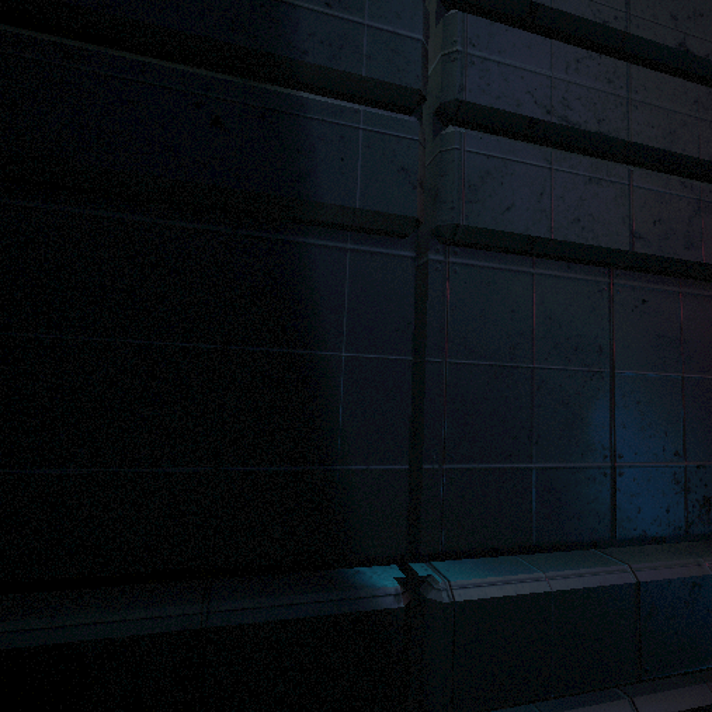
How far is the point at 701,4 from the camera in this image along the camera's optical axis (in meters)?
3.81

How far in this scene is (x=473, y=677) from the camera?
114 inches

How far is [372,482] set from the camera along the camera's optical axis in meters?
3.04

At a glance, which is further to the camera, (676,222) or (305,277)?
(676,222)

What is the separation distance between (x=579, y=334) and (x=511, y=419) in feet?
3.01

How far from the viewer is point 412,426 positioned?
3.36 m

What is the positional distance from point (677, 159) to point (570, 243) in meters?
1.43

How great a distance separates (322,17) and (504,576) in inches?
156

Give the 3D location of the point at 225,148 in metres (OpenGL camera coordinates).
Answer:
(-0.78, 1.26, -2.73)

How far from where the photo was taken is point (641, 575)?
3.31 m

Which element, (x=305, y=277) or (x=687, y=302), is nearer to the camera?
(x=305, y=277)

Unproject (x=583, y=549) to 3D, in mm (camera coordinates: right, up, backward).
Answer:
(1883, -1595, -3651)

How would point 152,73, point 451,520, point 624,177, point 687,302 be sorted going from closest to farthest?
point 152,73 → point 451,520 → point 624,177 → point 687,302

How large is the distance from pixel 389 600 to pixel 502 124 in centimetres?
342

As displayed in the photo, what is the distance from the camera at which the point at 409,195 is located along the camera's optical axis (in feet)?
9.85

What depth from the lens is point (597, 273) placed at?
3602mm

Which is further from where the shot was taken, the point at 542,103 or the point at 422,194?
the point at 542,103

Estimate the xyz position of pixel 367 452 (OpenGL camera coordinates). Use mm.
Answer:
(84, -651, -3044)

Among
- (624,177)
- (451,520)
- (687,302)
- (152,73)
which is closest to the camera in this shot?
(152,73)

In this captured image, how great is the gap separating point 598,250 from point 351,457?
2462mm

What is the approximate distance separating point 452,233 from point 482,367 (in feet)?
3.26

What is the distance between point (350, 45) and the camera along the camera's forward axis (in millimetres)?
2964

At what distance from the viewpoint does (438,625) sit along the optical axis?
9.50 ft
